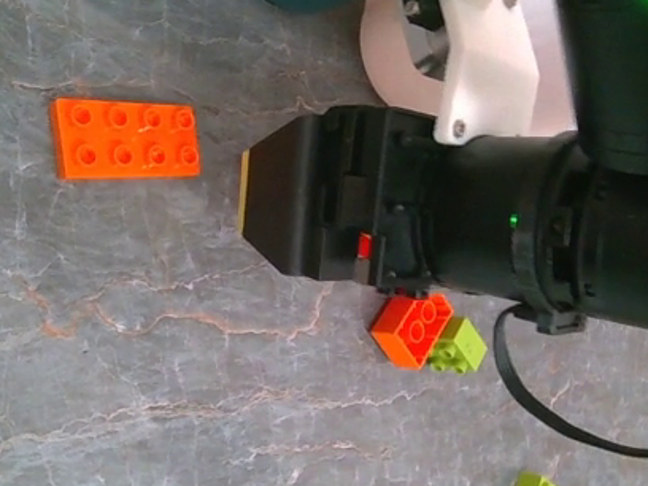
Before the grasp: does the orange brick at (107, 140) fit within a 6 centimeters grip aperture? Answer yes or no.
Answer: yes
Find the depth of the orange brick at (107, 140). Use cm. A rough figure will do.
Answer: 26 centimeters or so.
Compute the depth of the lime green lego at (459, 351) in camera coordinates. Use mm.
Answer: Roughly 381 millimeters from the viewpoint.
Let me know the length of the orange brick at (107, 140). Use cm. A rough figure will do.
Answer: About 6 centimeters.
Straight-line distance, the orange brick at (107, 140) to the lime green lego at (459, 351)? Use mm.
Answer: I get 239 millimeters.
